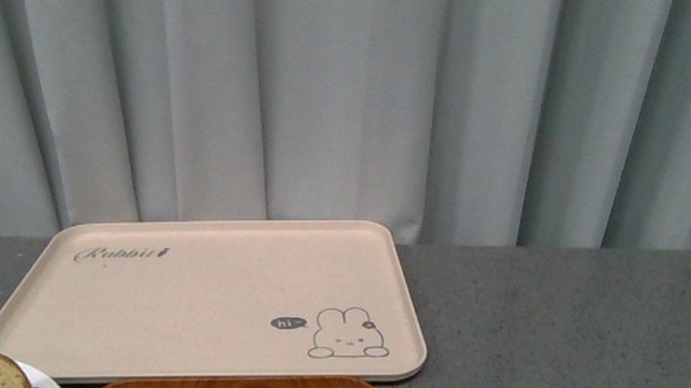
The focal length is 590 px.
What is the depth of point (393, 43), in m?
0.555
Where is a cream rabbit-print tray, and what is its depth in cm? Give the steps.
Pixel: (224, 297)
Opposite edges: (6, 302), (410, 300)
Span in pixels = sqrt((410 - 6)**2 + (302 - 300)**2) = 404 px
Real span ~ 37.5 cm
Distance from the camera = focal length * real span / span in pixels = 590 * 37.5 / 404 = 54.8 cm
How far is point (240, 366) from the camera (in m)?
0.476
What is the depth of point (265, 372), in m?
0.470
